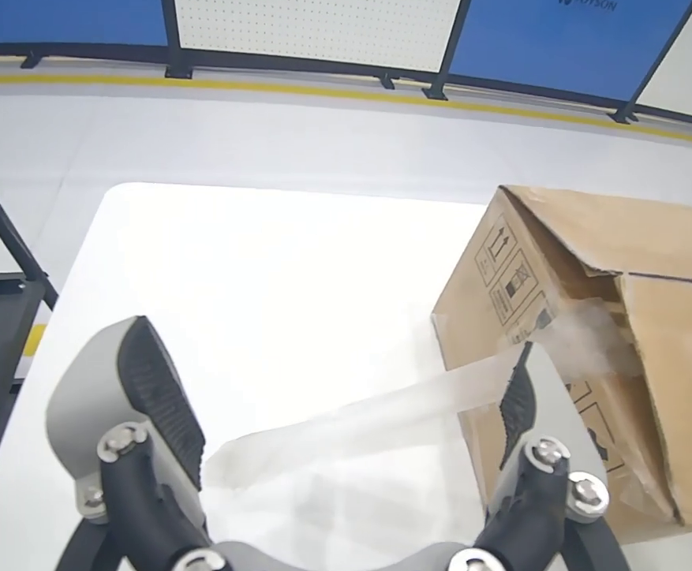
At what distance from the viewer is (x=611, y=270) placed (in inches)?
7.96

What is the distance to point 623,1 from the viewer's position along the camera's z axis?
2.005 metres

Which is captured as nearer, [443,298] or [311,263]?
[443,298]

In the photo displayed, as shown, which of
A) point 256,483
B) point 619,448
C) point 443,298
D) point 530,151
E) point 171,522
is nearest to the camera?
point 171,522

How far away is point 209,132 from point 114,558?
188.6 centimetres

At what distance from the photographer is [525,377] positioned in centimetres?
10.7

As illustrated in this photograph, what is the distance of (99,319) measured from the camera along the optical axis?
0.347 m

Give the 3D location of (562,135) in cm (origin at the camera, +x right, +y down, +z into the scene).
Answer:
(119.6, -83.0, 215.7)

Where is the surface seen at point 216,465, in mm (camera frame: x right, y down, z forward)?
(-101, 140, 276)

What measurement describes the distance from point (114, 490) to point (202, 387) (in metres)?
0.265

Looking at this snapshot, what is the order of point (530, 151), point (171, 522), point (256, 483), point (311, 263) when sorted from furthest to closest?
point (530, 151), point (311, 263), point (256, 483), point (171, 522)

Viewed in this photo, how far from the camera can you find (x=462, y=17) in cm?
201.8

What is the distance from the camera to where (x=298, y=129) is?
181.9 cm

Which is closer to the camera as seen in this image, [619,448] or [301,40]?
[619,448]

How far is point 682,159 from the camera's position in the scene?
2.249 m

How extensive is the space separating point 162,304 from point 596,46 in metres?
2.757

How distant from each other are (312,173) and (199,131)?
570 millimetres

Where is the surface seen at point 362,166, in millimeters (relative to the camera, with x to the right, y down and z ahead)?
(71, -507, 1683)

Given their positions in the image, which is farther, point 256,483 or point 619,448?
point 256,483

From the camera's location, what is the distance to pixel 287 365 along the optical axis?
0.346 m

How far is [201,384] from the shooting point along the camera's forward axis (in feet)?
1.051

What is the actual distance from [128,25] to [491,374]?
8.011 ft

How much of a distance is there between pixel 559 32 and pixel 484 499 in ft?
8.562
